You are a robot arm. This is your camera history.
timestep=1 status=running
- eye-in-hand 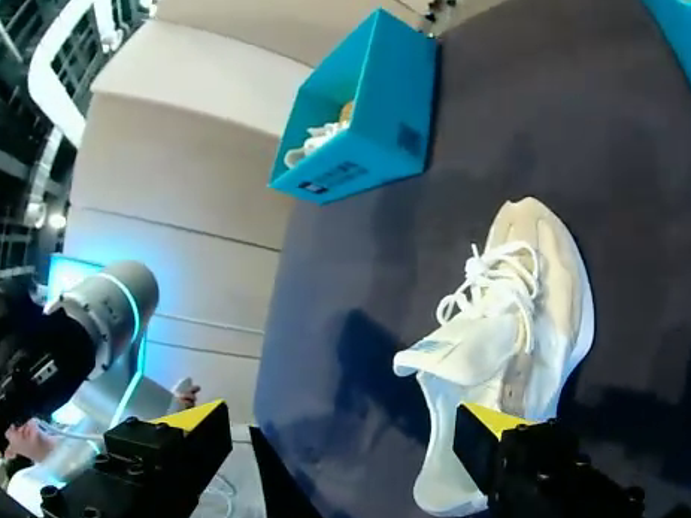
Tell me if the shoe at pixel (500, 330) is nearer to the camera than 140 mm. No.
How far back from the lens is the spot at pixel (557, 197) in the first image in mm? 268
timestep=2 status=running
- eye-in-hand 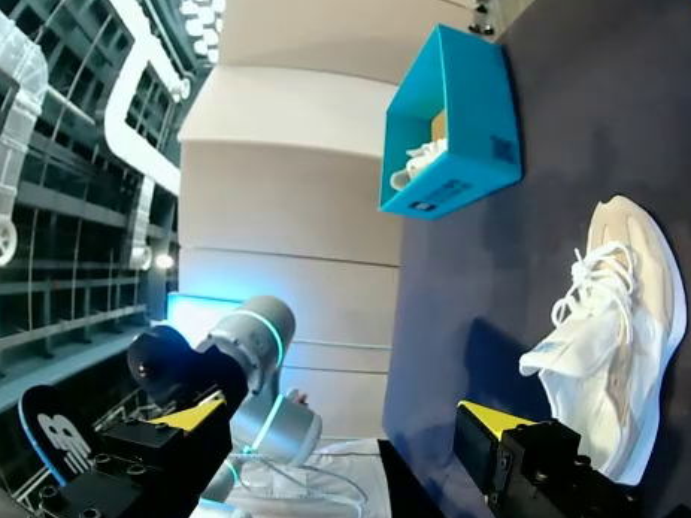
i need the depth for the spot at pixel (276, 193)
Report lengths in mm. 1808
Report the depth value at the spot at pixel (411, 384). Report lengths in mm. 779
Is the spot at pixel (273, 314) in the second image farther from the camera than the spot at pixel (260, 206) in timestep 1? No.
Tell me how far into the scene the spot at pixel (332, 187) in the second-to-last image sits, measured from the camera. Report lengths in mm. 626
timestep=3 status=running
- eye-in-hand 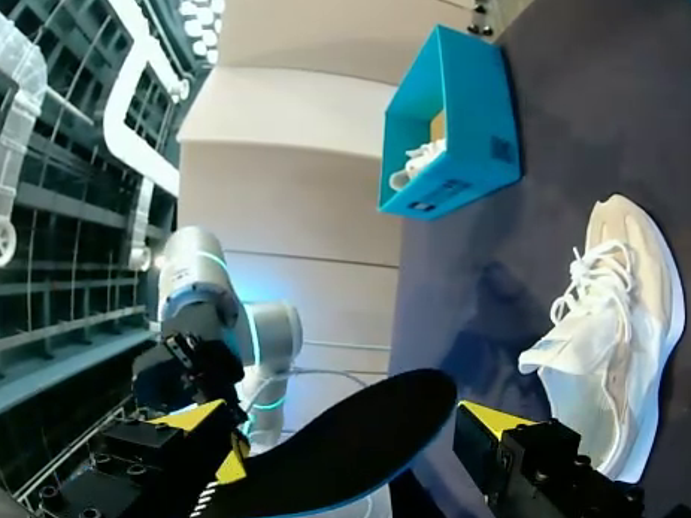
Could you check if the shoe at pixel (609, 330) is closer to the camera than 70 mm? No.
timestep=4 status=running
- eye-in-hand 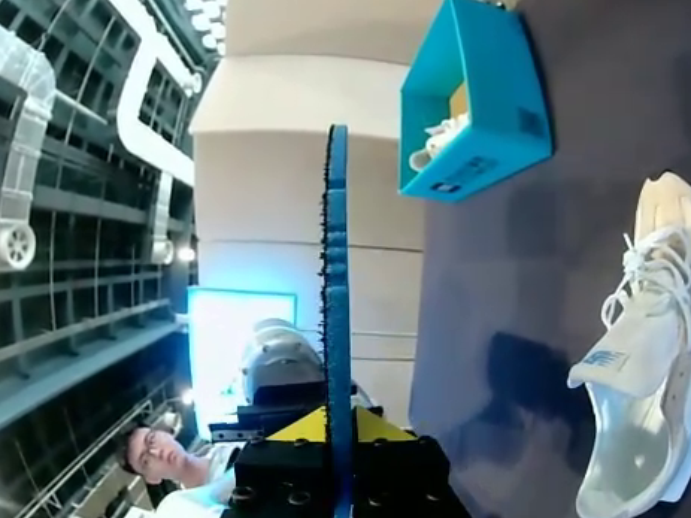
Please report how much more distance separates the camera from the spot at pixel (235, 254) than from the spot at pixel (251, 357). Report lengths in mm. 1625
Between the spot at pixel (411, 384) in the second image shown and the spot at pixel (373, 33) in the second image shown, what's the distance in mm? 2096
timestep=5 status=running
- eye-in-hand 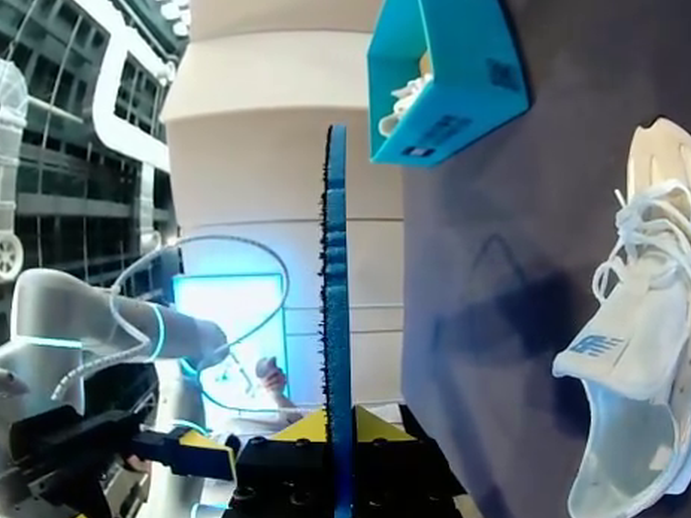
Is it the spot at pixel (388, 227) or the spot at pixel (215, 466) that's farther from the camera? spot at pixel (388, 227)
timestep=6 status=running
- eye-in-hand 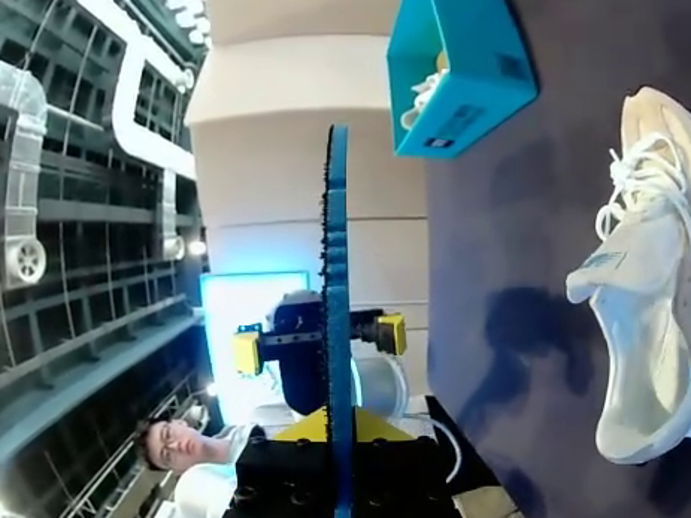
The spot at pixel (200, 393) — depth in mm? 6250
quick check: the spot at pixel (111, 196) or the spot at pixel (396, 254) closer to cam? spot at pixel (396, 254)
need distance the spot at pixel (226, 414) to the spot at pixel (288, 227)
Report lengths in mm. 1301
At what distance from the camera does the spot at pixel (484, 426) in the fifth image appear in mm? 438
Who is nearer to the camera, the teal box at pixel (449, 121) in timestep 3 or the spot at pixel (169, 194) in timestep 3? teal box at pixel (449, 121) in timestep 3
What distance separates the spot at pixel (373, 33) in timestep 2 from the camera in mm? 1728
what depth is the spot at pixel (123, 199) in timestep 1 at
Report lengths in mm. 1486
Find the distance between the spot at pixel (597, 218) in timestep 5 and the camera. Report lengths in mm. 241
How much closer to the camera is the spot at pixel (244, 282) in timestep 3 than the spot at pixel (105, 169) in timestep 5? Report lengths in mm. 2196
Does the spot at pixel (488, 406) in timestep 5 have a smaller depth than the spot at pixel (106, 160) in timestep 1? Yes.
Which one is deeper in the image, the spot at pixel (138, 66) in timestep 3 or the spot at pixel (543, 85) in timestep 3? spot at pixel (138, 66) in timestep 3
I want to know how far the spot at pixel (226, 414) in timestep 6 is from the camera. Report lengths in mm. 1790
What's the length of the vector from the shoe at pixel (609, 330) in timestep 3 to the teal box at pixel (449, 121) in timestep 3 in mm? 361
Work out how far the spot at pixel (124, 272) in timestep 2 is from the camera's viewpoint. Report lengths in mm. 5397
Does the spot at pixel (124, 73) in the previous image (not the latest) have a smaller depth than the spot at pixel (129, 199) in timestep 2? Yes.
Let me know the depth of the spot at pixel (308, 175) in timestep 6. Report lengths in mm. 1812
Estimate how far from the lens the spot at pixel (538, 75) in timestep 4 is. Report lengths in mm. 369
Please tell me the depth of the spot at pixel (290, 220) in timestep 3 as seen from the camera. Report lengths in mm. 1898
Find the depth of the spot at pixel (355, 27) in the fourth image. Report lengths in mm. 1683
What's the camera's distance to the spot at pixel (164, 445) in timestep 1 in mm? 59
